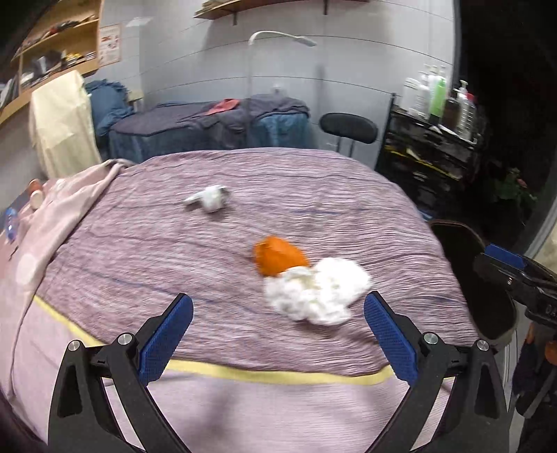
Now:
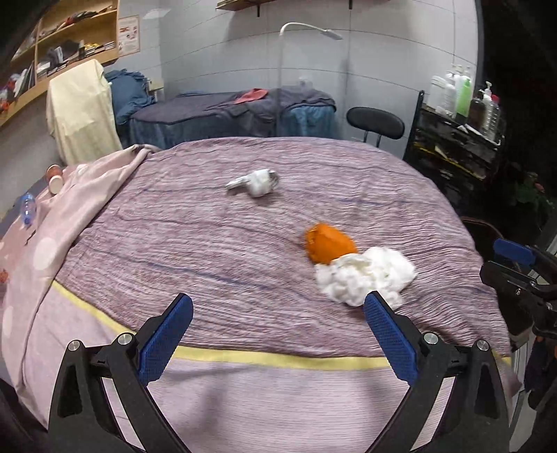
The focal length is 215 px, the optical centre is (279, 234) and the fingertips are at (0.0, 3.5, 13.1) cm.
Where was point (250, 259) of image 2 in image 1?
[198, 274]
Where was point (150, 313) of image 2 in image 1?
[112, 325]
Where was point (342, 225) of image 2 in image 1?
[295, 237]
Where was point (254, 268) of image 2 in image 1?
[201, 283]
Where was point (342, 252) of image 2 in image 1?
[289, 265]
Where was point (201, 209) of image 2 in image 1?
[160, 226]
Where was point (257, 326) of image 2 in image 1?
[198, 338]
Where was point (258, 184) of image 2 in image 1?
[210, 200]
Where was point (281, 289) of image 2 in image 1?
[226, 302]
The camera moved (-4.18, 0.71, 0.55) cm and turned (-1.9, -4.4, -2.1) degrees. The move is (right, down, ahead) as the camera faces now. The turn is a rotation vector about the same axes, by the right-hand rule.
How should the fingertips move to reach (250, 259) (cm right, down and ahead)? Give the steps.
Same point in image 1: (198, 274)
Lens distortion: too large to triangulate
Depth ≈ 21.9 cm
Right of the camera ≈ -3.0 cm
Down from the camera ≈ 2.7 cm
From the fingertips = (right, down, depth) - fingertips = (-3.0, 2.7, 21.9) - (0.0, 3.5, 13.1) = (-3.0, -0.8, 8.8) cm
Would the fingertips close on that exact spot? no
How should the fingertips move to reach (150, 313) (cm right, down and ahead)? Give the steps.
Same point in image 1: (112, 325)
Lens distortion: too large to triangulate
Depth ≈ 16.6 cm
Right of the camera ≈ -12.2 cm
Down from the camera ≈ 7.5 cm
From the fingertips = (right, down, depth) - fingertips = (-12.2, 7.5, 16.6) - (0.0, 3.5, 13.1) = (-12.2, 4.0, 3.5) cm
Would the fingertips close on that exact spot? no
